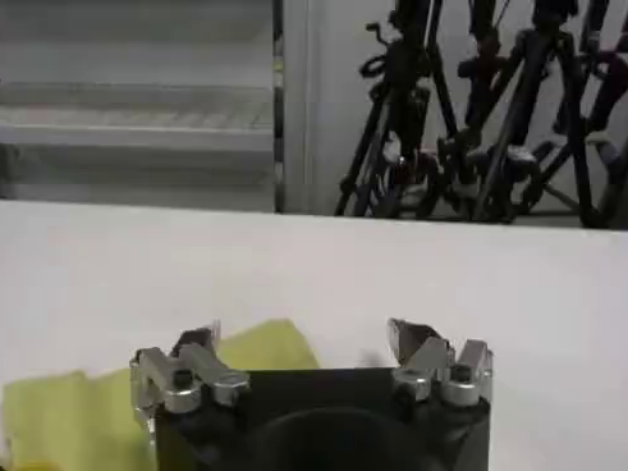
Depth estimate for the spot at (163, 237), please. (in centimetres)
Maybe 35 cm.
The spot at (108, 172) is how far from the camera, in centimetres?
Roughly 124 cm from the viewpoint.
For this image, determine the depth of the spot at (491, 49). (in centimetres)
Looks like 83 cm.
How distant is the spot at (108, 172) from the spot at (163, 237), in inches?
41 in
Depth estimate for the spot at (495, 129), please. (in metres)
0.97 m, roughly.
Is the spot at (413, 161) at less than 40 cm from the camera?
No
